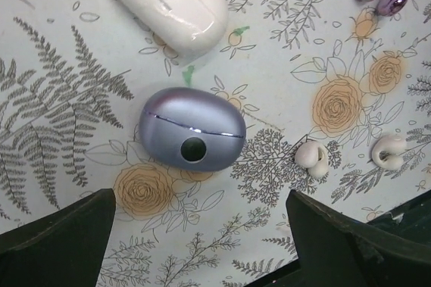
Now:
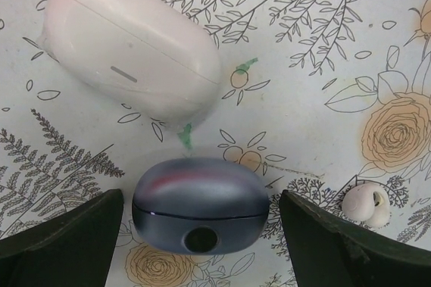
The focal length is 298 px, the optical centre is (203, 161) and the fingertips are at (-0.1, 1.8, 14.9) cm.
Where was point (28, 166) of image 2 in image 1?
[54, 75]
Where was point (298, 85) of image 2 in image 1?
[274, 53]
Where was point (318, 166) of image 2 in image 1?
[281, 121]
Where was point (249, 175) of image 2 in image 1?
[235, 108]
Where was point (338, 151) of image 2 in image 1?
[296, 112]
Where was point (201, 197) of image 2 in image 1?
[199, 113]
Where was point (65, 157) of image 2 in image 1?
[88, 72]
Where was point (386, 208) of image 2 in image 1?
[326, 164]
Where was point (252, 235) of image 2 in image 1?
[230, 156]
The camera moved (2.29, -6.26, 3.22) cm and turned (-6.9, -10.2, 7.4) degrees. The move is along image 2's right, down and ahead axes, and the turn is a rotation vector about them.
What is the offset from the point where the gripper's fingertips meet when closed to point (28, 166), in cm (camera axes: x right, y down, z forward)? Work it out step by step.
In image 1: (54, 75)
Lens distortion: small
Corrected for the turn = (54, 75) rotated by (6.9, 10.2, -7.4) degrees = (100, 59)
Shift in y = 59 - 166 = -107 px
Pixels from centre = 59 - 161 = -102 px
Depth = (focal length * move down - pixels from centre * move ahead) / shift = (298 * (-6.26) - (-102) * 3.22) / (-107) = (-1865.48 - (-328.44)) / (-107) = -1537.04 / (-107) = 14.4 cm
Right of the camera: about -8.6 cm
Down from the camera: about 0.3 cm
Offset = (right, down, depth) - fingertips = (-8.6, 0.3, 14.4) - (-0.1, 1.8, 14.9) = (-8.5, -1.5, -0.5) cm
Between the fingers? no
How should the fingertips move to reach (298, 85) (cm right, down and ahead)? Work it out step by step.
In image 1: (274, 53)
Lens distortion: small
Corrected for the turn = (274, 53) rotated by (6.9, 10.2, -7.4) degrees = (320, -11)
Shift in y = -11 - 85 = -96 px
Pixels from centre = -11 - 161 = -172 px
Depth = (focal length * move down - pixels from centre * move ahead) / shift = (298 * (-6.26) - (-172) * 3.22) / (-96) = (-1865.48 - (-553.84)) / (-96) = -1311.64 / (-96) = 13.7 cm
Right of the camera = (x - centre x) * depth / focal length = (298 - 203) * 13.7 / 298 = 4.4 cm
Down from the camera = (y - centre y) * depth / focal length = (85 - 161) * 13.7 / 298 = -3.5 cm
Offset = (right, down, depth) - fingertips = (4.4, -3.5, 13.7) - (-0.1, 1.8, 14.9) = (4.5, -5.3, -1.2) cm
Between the fingers? no
